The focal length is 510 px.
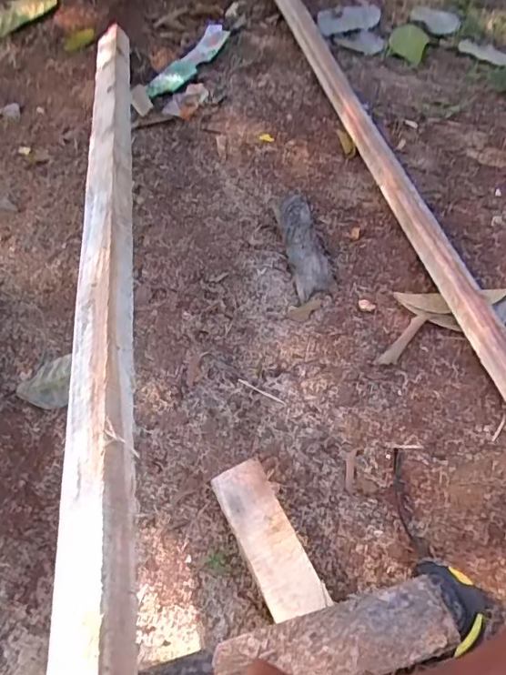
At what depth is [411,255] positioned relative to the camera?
762 millimetres

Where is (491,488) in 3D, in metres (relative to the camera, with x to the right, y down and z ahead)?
(0.259, 0.164, 0.553)

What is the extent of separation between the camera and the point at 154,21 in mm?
1207

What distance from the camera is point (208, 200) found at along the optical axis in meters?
0.851

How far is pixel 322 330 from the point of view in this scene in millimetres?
691

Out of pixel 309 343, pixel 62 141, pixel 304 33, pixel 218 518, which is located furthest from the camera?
pixel 304 33

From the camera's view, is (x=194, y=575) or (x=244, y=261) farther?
(x=244, y=261)

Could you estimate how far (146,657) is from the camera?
0.486m

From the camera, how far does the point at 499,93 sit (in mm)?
1082

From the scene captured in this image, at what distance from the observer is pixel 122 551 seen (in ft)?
1.387

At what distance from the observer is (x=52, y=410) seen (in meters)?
0.641

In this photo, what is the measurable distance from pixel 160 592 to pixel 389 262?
529mm

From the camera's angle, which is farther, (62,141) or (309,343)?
(62,141)

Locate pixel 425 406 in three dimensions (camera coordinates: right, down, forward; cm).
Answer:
(21.0, 8.4, 62.2)

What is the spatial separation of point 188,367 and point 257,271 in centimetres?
18.7

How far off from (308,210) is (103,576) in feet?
1.976

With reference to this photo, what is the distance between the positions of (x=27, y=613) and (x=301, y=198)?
665mm

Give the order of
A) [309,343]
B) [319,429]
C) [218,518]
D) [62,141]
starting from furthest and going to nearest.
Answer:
[62,141] → [309,343] → [319,429] → [218,518]

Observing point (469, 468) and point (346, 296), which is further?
point (346, 296)

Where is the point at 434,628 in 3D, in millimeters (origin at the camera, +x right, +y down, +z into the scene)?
(151, 242, 425)

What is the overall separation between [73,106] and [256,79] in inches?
14.78

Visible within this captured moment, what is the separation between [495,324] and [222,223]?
0.429 meters

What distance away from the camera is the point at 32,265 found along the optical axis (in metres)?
0.792
